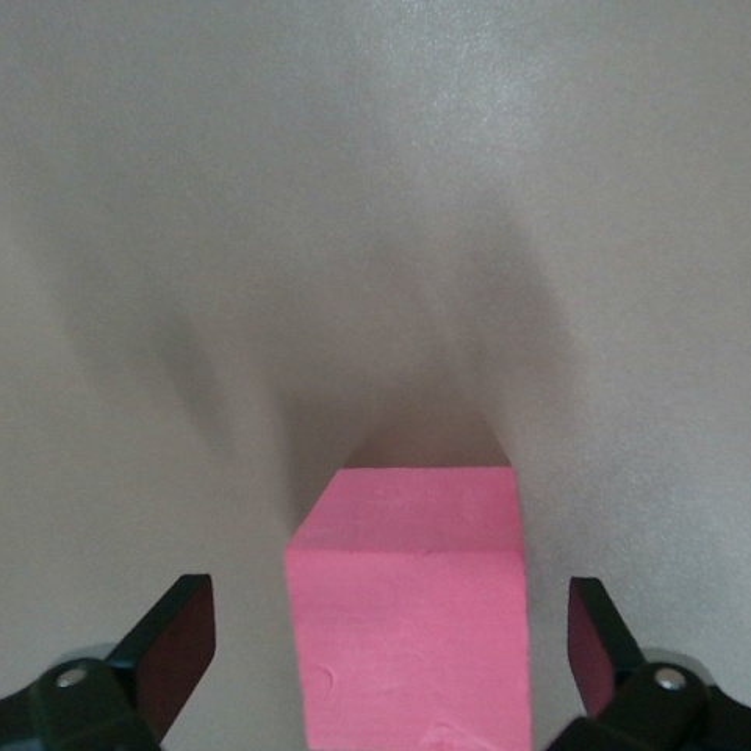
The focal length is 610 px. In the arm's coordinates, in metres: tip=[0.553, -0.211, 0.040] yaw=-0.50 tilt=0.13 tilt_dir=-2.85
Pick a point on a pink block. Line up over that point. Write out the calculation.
Pink block: at (404, 562)
Going straight down, the gripper lands at: (390, 611)
Offset right in the picture ≈ 0.006 m
Offset up in the picture ≈ 0.020 m
Picture right, in the arm's axes = (cos(yaw), sin(yaw)) = (cos(-0.50), sin(-0.50)) = (0.878, -0.479)
Picture up, in the arm's axes = (-sin(yaw), cos(yaw)) = (0.479, 0.878)
Move = offset right · picture right + offset up · picture up = 0.006 · (0.878, -0.479) + 0.020 · (0.479, 0.878) = (0.015, 0.015) m
New position = tip + move = (0.553, -0.211) + (0.015, 0.015) = (0.568, -0.196) m
Distance to move = √(0.015² + 0.015²) = 0.021 m
Lined up before moving (within 0.02 m)? 0.021 ≥ 0.02, so no
